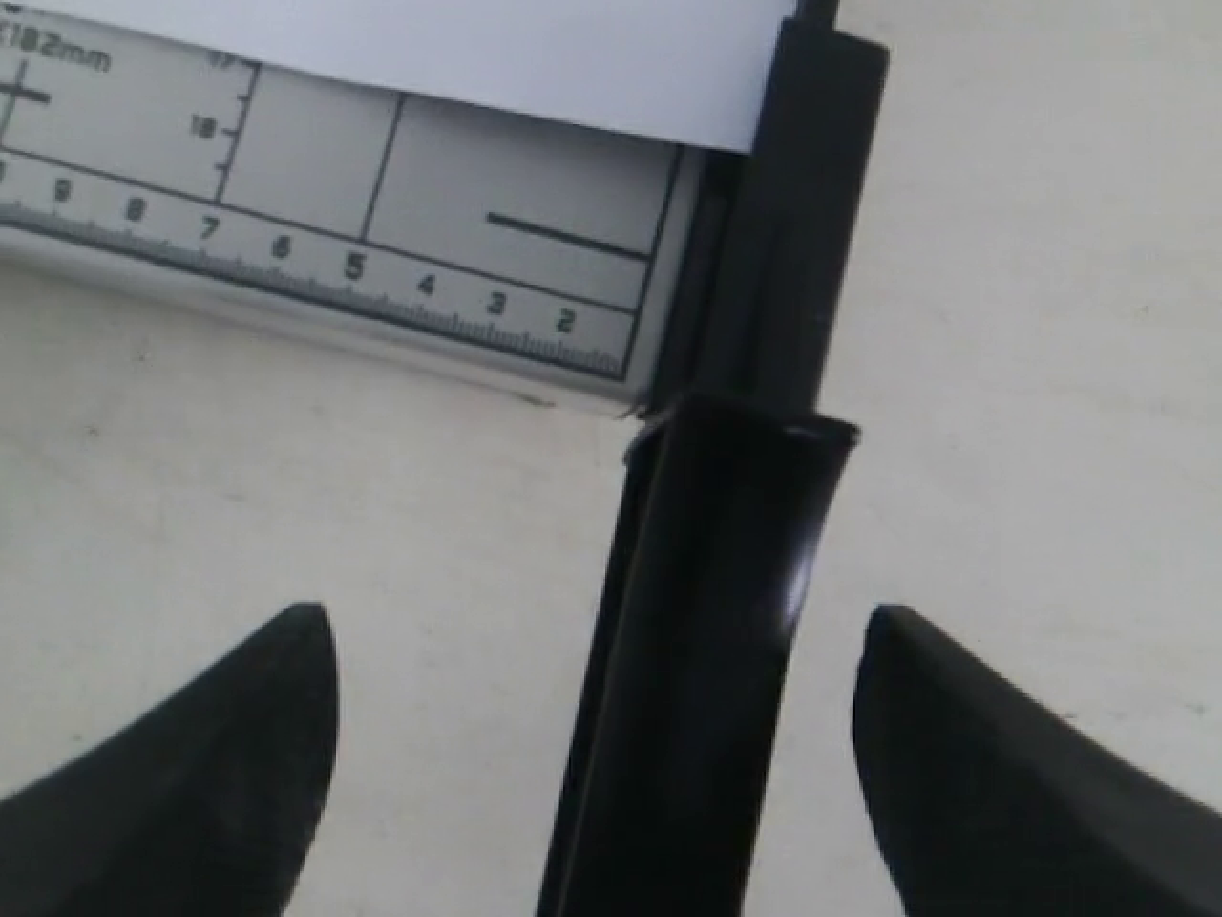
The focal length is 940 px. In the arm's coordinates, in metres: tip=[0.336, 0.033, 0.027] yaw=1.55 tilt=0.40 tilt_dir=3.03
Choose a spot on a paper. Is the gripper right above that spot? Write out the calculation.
Paper: at (652, 67)
Spot straight below the gripper: (602, 674)
Gap right in the image: about 0.005 m
Gap up in the image: about 0.081 m
Image right, in the arm's axes = (cos(yaw), sin(yaw)) = (cos(1.55), sin(1.55)) = (0.021, 1.000)
Image up, in the arm's axes = (-sin(yaw), cos(yaw)) = (-1.000, 0.021)
Move = gap right * image right + gap up * image up = 0.005 * (0.021, 1.000) + 0.081 * (-1.000, 0.021) = (-0.081, 0.007) m
Goal = tip + move = (0.336, 0.033) + (-0.081, 0.007) = (0.255, 0.040) m
Distance to move = sqrt((-0.081)^2 + 0.007^2) = 0.081 m
Lined up (within 0.02 m)? 0.081 >= 0.02, so no
